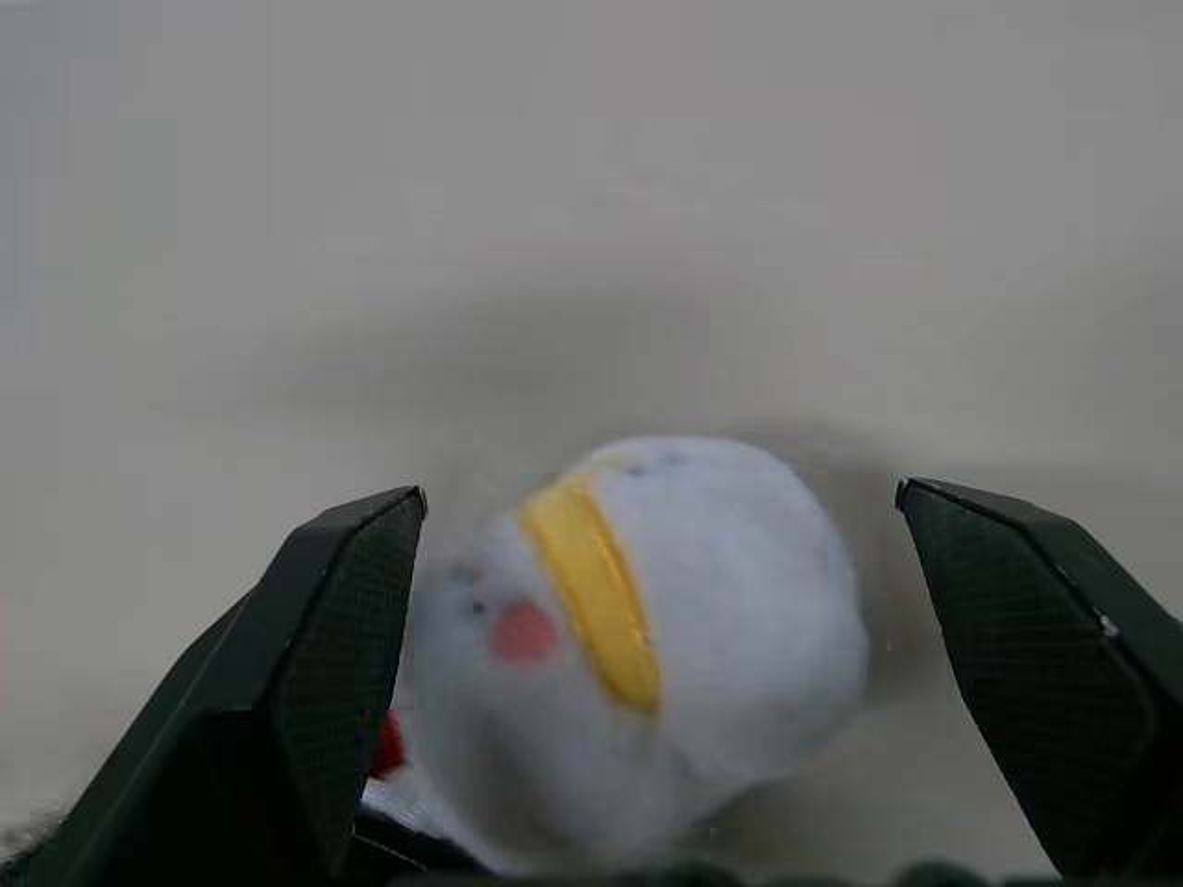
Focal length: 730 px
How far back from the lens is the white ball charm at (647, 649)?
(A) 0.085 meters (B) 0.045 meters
(A)

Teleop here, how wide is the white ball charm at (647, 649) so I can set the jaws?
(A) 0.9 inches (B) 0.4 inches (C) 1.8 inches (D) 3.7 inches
(C)

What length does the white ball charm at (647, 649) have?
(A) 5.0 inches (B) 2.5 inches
(B)

